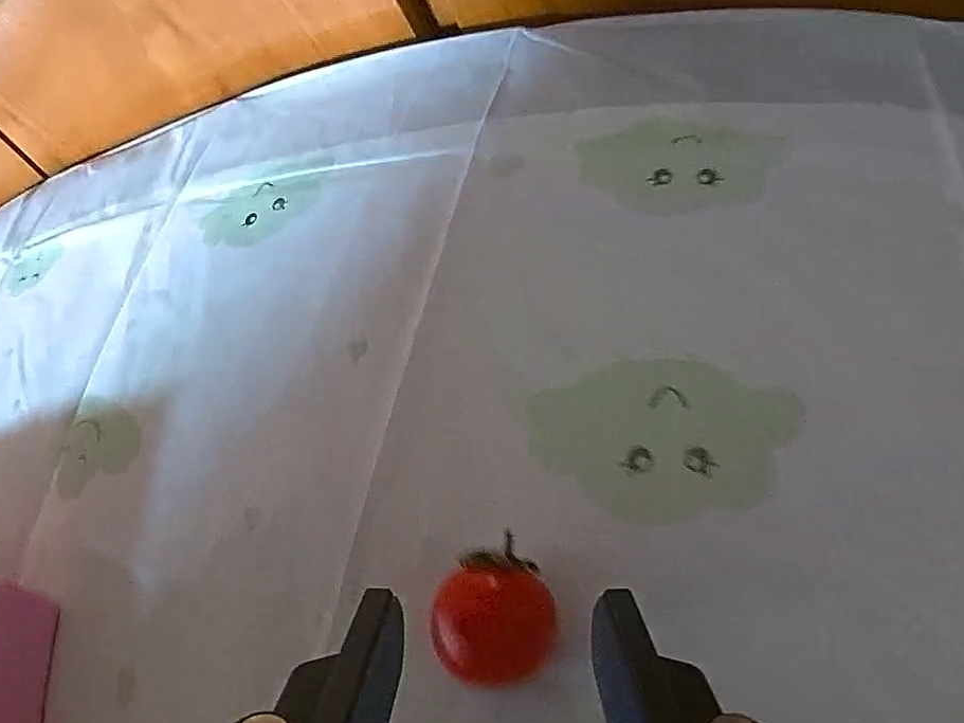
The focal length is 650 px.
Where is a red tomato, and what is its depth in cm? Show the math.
Pixel: (492, 624)
Edges: (458, 560), (525, 681)
Size in pixels = √((525 − 458)² + (681 − 560)²) = 138 px
Actual size ≈ 3.0 cm
Depth = focal length × actual size ÷ size in pixels = 650 × 3.0 ÷ 138 = 14.1 cm
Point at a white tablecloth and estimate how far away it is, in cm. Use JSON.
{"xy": [879, 351], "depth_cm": 14.4}
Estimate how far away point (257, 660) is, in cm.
16.2
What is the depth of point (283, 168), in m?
0.255
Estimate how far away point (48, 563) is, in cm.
20.6
